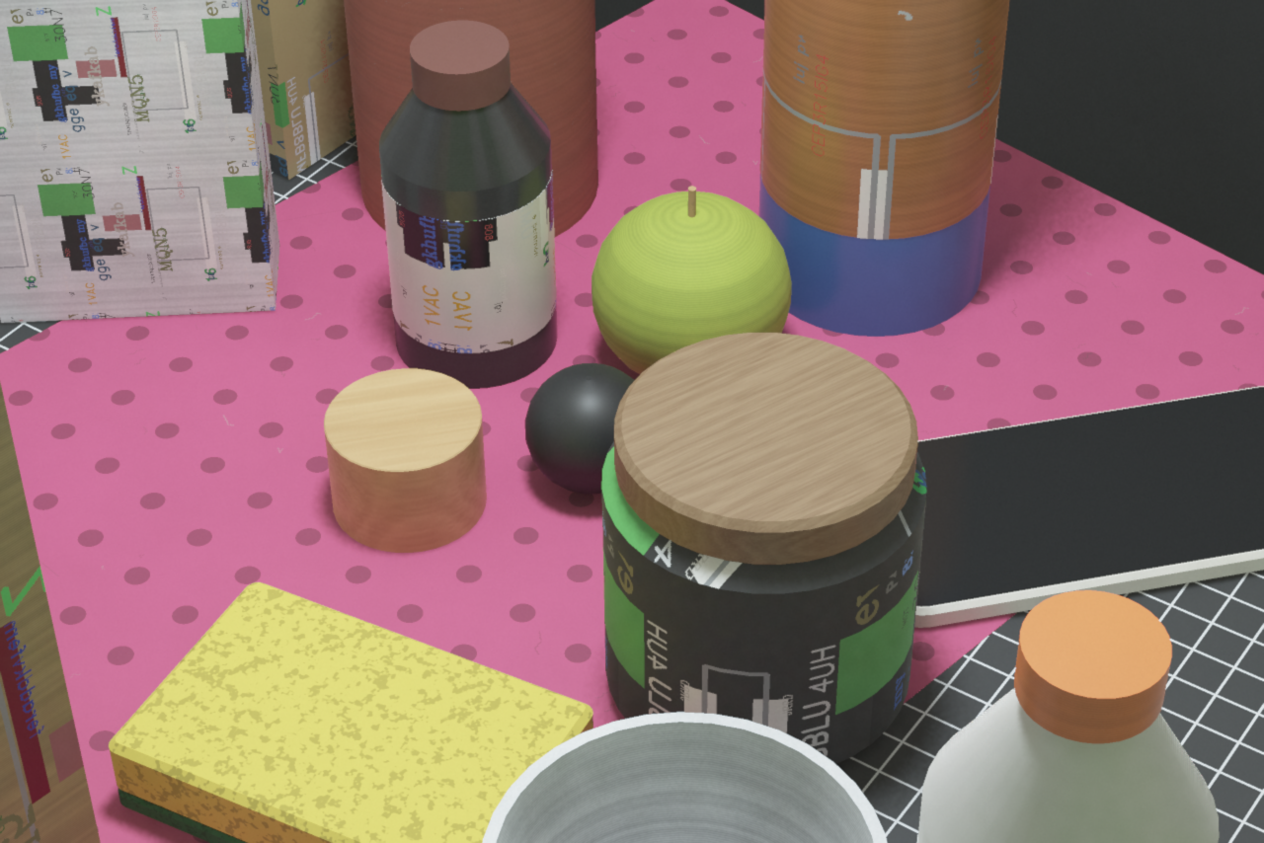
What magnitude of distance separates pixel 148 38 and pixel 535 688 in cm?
24.4

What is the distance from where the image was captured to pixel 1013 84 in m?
1.17

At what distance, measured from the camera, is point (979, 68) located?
0.80 m

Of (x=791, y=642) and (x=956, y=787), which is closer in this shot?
(x=956, y=787)

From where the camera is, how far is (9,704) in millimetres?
602

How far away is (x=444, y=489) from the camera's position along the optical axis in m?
0.77

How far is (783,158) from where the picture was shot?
0.83 meters

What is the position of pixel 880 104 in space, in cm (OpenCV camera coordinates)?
(7.6, -9.7, 79.4)

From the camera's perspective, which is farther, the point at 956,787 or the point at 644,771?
the point at 644,771

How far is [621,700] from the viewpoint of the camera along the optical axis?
71.6 cm

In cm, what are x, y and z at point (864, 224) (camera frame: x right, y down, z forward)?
(7.4, -6.3, 82.5)

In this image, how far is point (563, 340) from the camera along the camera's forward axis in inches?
33.62

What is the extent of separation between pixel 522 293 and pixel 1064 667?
0.34m

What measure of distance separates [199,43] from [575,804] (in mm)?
303

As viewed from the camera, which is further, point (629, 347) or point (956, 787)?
point (629, 347)

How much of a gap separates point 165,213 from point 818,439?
269mm

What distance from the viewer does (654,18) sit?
1.00 m
